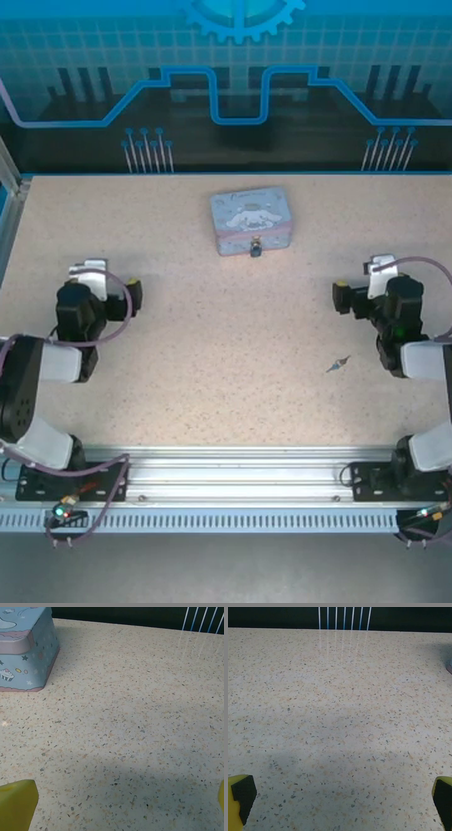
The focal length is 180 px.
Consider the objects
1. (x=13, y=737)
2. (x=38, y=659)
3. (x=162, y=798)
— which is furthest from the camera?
(x=38, y=659)

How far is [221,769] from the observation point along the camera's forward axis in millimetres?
177

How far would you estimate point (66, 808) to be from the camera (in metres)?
0.160

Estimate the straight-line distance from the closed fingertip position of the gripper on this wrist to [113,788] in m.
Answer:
0.083

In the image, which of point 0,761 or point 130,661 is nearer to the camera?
point 0,761

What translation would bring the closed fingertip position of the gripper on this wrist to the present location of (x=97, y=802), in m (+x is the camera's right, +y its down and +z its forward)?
(-0.021, 0.038, 0.071)

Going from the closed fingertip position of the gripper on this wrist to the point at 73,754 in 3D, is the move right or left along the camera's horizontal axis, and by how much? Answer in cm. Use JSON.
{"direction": "left", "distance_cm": 4.9}

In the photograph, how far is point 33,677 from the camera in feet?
0.801

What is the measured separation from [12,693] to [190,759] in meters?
0.242

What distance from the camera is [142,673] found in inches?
11.15

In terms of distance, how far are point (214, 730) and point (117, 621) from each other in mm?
336

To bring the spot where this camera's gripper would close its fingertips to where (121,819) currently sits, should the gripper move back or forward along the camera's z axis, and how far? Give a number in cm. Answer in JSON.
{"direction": "forward", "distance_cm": 6.0}

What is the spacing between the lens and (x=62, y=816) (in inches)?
6.17

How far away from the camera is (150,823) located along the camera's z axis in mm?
149

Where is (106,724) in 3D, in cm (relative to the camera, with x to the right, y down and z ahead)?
(-0.6, 0.6, 21.9)

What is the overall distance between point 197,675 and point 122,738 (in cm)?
16.7

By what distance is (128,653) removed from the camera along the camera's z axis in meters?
0.320

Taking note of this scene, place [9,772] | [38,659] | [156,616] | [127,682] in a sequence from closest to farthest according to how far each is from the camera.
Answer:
[9,772], [38,659], [127,682], [156,616]

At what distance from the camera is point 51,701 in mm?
247

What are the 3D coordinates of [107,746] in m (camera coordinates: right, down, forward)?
(-0.005, 0.030, 0.200)

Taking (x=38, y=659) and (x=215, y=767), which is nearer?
(x=215, y=767)

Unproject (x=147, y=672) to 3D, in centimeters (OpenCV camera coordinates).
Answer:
(5.6, -7.3, 28.4)

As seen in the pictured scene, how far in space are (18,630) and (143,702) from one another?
0.172 meters

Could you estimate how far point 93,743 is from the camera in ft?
0.665

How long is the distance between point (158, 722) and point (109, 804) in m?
0.109

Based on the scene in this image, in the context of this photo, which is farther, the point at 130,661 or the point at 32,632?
the point at 130,661

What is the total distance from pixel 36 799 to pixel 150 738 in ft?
0.446
